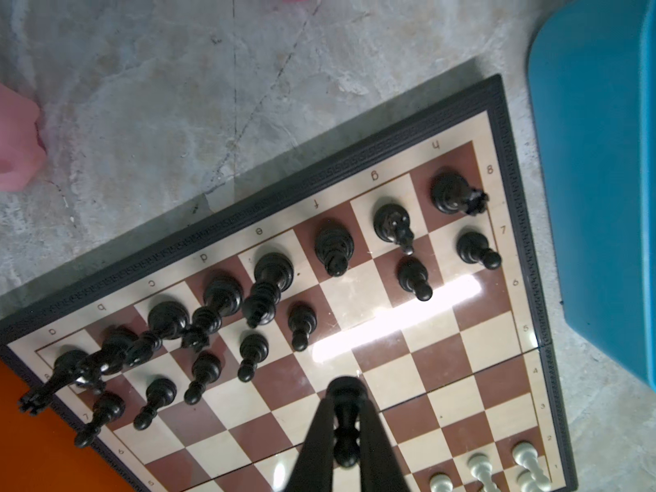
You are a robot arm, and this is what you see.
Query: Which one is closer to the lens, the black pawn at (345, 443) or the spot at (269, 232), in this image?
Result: black pawn at (345, 443)
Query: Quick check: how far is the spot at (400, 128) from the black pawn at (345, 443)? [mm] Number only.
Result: 119
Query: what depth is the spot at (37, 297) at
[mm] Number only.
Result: 167
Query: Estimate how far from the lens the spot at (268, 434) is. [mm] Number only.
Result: 179
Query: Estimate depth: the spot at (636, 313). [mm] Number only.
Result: 116
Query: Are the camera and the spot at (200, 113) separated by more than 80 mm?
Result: Yep
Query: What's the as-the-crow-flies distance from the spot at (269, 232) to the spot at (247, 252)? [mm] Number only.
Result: 15
